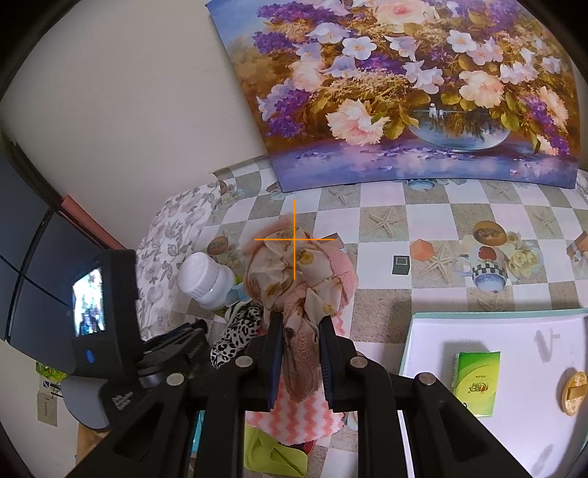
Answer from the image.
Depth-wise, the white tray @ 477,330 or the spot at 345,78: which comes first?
the white tray @ 477,330
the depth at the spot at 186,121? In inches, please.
16.1in
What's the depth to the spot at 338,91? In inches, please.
9.6in
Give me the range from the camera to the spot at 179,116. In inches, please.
15.7in
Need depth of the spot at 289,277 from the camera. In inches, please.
4.6in
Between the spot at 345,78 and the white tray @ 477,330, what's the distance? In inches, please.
13.5in
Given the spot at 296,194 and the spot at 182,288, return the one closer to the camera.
the spot at 182,288
